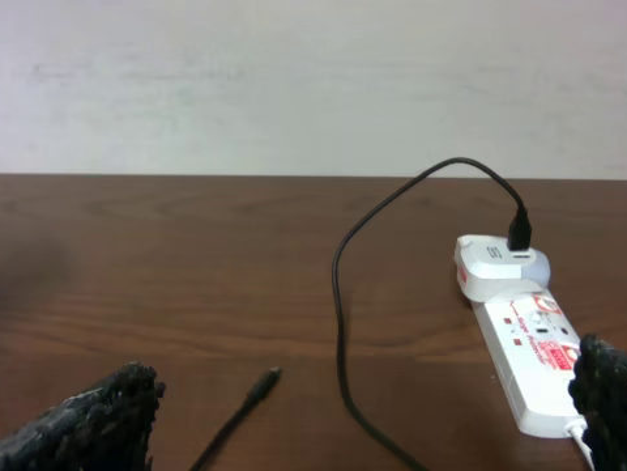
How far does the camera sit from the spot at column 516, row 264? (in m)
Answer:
0.310
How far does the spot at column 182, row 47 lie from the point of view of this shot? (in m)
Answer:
0.550
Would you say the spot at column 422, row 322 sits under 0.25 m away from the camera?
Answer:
No.
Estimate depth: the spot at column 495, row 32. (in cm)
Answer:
49.2
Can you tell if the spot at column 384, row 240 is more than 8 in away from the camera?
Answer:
Yes.
